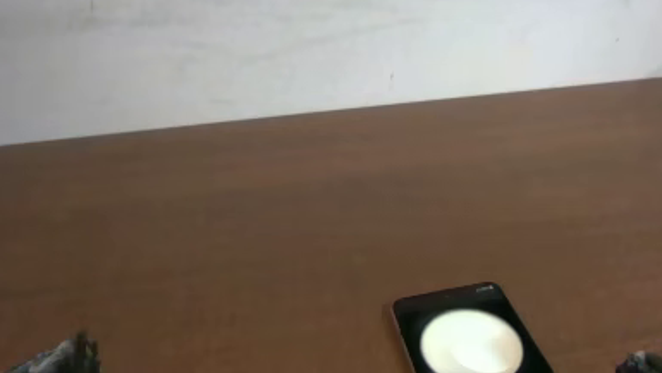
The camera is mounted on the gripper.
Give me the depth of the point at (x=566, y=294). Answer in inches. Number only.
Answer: 13.6
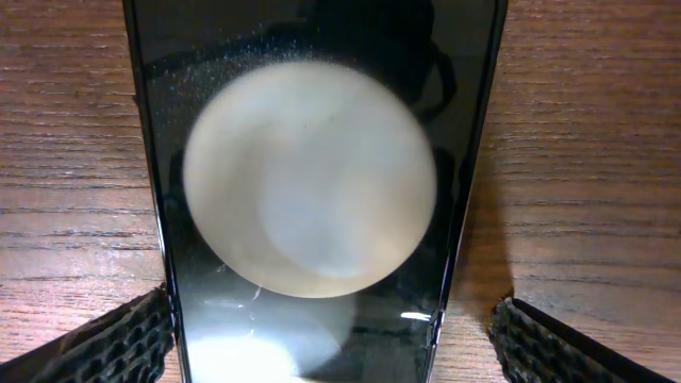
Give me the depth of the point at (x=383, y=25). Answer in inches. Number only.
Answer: 2.9
